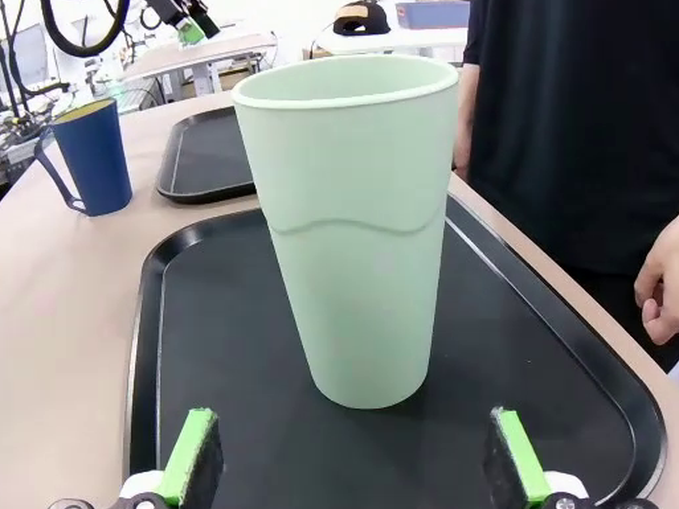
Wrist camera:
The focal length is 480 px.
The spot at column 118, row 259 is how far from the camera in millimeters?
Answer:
410 mm
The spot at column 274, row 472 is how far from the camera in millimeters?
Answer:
214 mm
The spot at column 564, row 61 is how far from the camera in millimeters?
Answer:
390 mm
